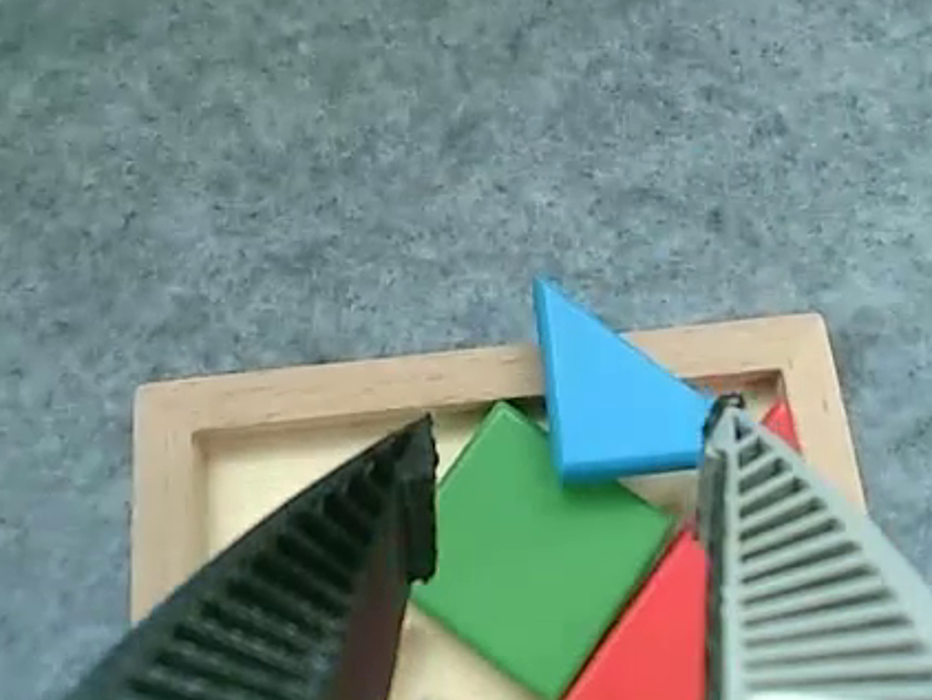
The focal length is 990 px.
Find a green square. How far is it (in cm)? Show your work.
Location: (544, 557)
Opposite edges: (466, 640), (572, 485)
Span in the image = sqrt((572 - 466)^2 + (640 - 485)^2) = 188 px
Real span: about 3.0 cm
Distance from the camera = focal length * real span / span in the image = 990 * 3.0 / 188 = 15.8 cm
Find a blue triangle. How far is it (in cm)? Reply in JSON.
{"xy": [621, 414], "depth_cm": 16.2}
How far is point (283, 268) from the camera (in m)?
0.191
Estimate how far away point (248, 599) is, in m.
0.094
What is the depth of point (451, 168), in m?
0.198
